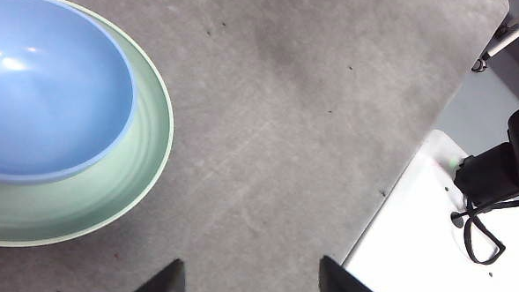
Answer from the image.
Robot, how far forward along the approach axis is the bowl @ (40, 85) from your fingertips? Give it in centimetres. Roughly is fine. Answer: 19 centimetres
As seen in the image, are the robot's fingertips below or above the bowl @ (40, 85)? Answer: below
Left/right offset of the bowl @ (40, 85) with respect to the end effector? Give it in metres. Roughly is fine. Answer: 0.15 metres left
